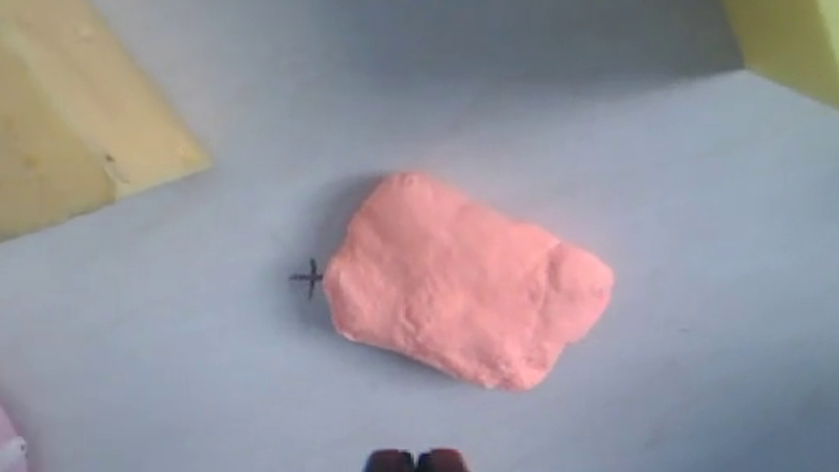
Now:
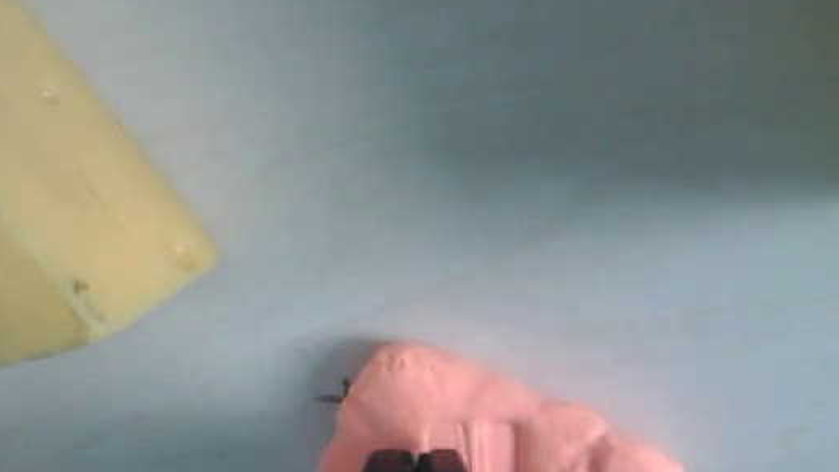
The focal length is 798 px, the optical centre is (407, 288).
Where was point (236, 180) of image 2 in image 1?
[222, 101]
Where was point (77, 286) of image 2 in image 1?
[108, 158]
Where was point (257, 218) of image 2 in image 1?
[239, 130]
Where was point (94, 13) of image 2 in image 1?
out of view
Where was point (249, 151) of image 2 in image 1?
[232, 77]
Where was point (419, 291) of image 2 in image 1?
[365, 182]
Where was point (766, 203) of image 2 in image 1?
[614, 96]
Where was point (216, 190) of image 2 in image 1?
[207, 110]
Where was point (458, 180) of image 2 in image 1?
[390, 91]
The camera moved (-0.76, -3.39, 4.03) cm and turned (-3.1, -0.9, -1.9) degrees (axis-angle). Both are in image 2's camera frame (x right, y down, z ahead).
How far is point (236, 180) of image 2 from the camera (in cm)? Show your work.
Match in image 1: (222, 101)
Lens distortion: small
Corrected for the turn = (222, 101) rotated by (3.1, 0.9, 1.9) degrees = (240, 50)
Shift in y = 50 − 180 = -130 px
Pixels from centre = 50 − 288 = -238 px
Depth = (focal length × move down − pixels from centre × move ahead) ÷ shift = (798 × (-3.39) − (-238) × 4.03) ÷ (-130) = (-2705.22 − (-959.14)) ÷ (-130) = -1746.08 ÷ (-130) = 13.4 cm
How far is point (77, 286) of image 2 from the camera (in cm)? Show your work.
Match in image 1: (108, 158)
Lens distortion: small
Corrected for the turn = (108, 158) rotated by (3.1, 0.9, 1.9) degrees = (124, 104)
Shift in y = 104 − 286 = -182 px
Pixels from centre = 104 − 288 = -184 px
Depth = (focal length × move down − pixels from centre × move ahead) ÷ shift = (798 × (-3.39) − (-184) × 4.03) ÷ (-182) = (-2705.22 − (-741.52)) ÷ (-182) = -1963.7 ÷ (-182) = 10.8 cm
